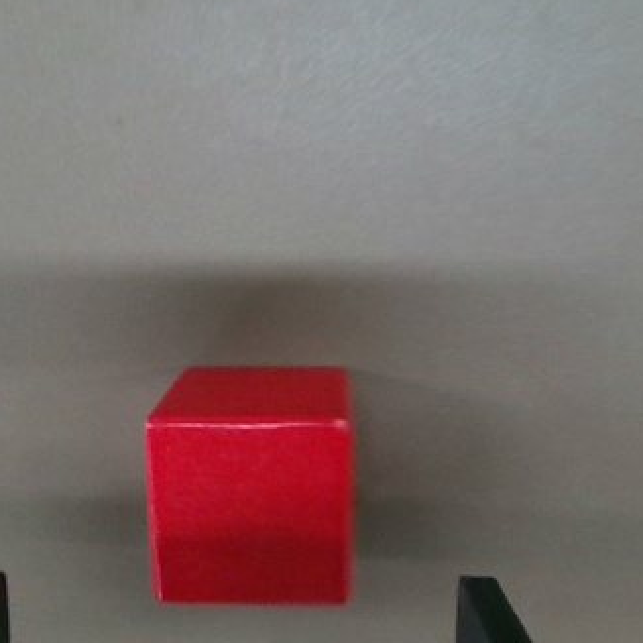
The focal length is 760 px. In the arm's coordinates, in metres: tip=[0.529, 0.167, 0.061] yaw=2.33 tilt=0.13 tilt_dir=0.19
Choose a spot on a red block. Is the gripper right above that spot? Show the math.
Red block: pixel (248, 445)
Spot straight below the gripper: (246, 546)
Gap right in the picture ~ 0.001 m
Gap up in the picture ~ 0.026 m
Picture right, in the arm's axes = (cos(yaw), sin(yaw)) = (cos(2.33), sin(2.33)) = (-0.688, 0.725)
Picture up, in the arm's axes = (-sin(yaw), cos(yaw)) = (-0.725, -0.688)
Move = gap right * picture right + gap up * picture up = 0.001 * (-0.688, 0.725) + 0.026 * (-0.725, -0.688) = (-0.020, -0.017) m
Goal = tip + move = (0.529, 0.167) + (-0.020, -0.017) = (0.509, 0.150) m
Distance to move = sqrt((-0.020)**2 + (-0.017)**2) = 0.026 m
Lined up (within 0.02 m)? 0.026 >= 0.02, so no
